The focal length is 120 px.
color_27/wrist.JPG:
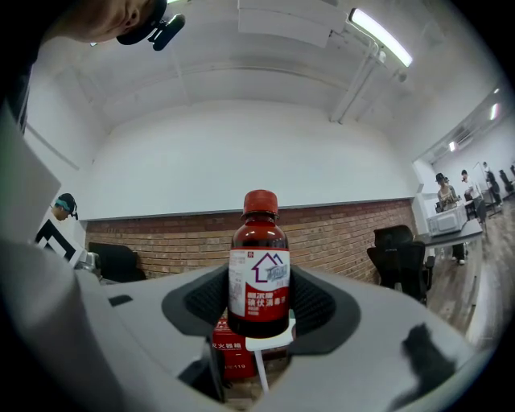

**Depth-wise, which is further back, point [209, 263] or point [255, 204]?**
point [209, 263]

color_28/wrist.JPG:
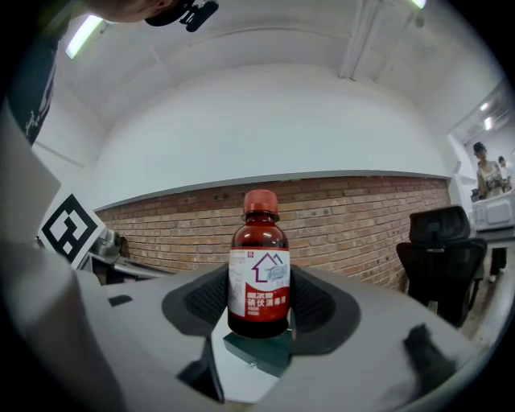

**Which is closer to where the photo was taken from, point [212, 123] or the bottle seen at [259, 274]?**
the bottle seen at [259, 274]

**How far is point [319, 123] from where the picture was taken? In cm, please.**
74.5cm

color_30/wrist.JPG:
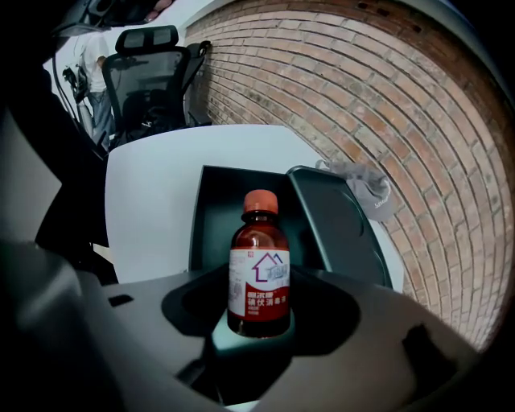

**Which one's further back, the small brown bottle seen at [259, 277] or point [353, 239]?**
point [353, 239]

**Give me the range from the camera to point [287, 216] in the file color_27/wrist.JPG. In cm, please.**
112.3cm

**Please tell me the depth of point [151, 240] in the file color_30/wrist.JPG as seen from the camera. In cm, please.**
12.1cm

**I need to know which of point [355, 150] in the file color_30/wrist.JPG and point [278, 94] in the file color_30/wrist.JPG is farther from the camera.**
point [278, 94] in the file color_30/wrist.JPG

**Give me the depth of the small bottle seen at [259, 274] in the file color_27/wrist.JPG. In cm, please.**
8.5cm

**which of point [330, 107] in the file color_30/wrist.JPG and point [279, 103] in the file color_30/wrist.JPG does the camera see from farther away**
point [279, 103] in the file color_30/wrist.JPG

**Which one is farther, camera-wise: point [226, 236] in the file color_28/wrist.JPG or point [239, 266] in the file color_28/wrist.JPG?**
point [226, 236] in the file color_28/wrist.JPG

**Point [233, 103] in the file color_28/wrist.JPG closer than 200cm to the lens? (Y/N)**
Y

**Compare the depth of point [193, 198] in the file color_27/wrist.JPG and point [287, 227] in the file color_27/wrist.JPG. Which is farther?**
point [287, 227] in the file color_27/wrist.JPG

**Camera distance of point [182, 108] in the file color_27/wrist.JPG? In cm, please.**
134.5cm

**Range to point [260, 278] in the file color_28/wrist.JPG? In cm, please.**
8.4cm

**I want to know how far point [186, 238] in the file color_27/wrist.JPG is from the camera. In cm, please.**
96.1cm

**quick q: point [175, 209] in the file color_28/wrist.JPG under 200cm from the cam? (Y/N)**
Y

